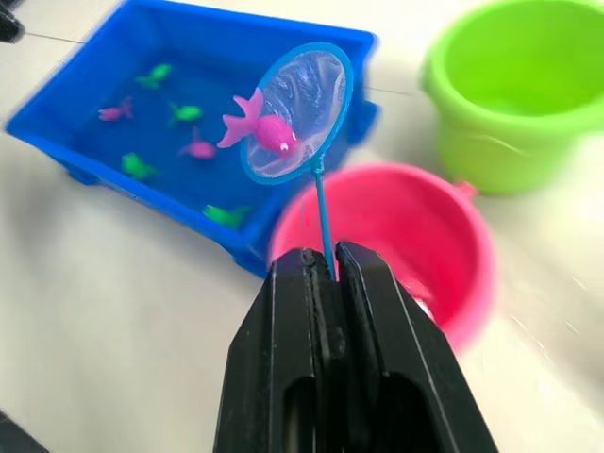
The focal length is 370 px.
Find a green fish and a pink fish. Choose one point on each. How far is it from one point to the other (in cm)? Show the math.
Green fish: at (160, 73), depth ≈ 42.7 cm
Pink fish: at (111, 113), depth ≈ 40.5 cm
Gap across the image ≈ 7.1 cm
Depth gap = 42.7 − 40.5 = 2.2 cm
Total distance = √(gap across the image² + depth gap²) = √(7.1² + 2.2²) = 7.4 cm
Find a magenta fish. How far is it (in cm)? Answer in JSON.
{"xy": [202, 150], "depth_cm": 35.0}
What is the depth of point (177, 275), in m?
0.32
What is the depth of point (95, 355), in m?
0.30
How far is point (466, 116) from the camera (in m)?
0.22
